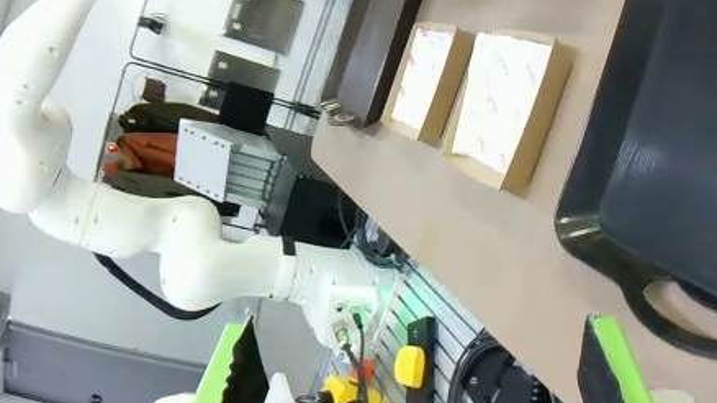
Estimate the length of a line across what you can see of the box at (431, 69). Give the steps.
True size ≈ 15.1 cm
Opposite edges: (407, 137), (448, 25)
Size in pixels = √((448 − 407)² + (137 − 25)²) = 119 px
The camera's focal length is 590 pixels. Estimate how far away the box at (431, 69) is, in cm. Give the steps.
Distance from the camera = focal length × true size / size in pixels = 590 × 15.1 / 119 = 74.9 cm
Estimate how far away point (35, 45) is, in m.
0.61
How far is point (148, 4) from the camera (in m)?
3.74
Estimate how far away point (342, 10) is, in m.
4.32
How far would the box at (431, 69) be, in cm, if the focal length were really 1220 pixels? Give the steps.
Distance from the camera = focal length × true size / size in pixels = 1220 × 15.1 / 119 = 154.8 cm
